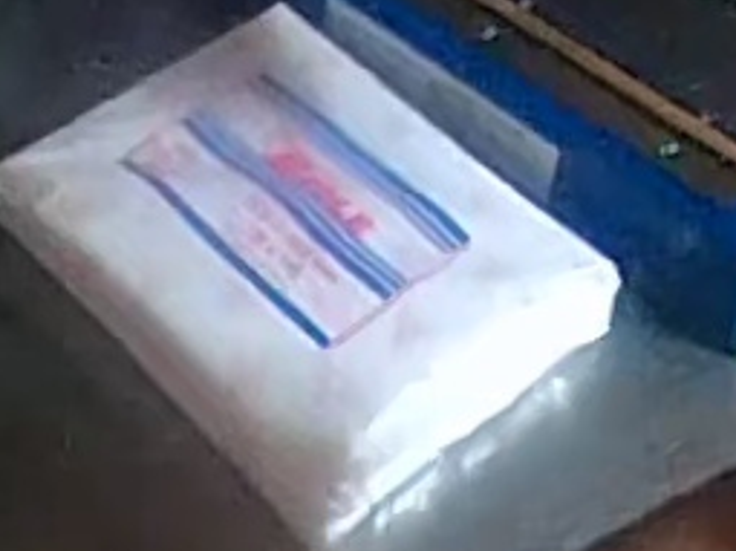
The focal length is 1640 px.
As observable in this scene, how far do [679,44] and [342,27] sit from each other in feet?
0.752

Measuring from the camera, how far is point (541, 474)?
820mm

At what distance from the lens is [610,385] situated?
2.660ft

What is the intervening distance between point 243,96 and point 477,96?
11.8 cm

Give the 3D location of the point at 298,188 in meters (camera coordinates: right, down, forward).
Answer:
(-0.034, -0.042, 0.793)

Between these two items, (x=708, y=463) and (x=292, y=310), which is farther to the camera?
(x=708, y=463)

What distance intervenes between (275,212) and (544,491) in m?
0.195

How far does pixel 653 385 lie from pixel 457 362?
0.398ft

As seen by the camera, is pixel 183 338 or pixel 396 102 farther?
pixel 396 102

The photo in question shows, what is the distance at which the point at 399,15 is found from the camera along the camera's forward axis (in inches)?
33.30

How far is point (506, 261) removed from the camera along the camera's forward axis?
776 millimetres

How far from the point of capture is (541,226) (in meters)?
0.790

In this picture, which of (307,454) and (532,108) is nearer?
(307,454)

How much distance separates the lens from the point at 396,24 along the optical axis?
841mm

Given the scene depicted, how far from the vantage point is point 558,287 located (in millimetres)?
776

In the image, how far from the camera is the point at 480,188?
2.617 ft

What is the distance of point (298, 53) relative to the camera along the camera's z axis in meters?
0.833

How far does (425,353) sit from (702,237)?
152 millimetres

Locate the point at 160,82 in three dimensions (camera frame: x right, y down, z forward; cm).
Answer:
(-10.4, -9.7, 81.7)

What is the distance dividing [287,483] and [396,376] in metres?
0.069

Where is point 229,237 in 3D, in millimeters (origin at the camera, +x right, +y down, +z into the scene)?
(-66, -18, 774)
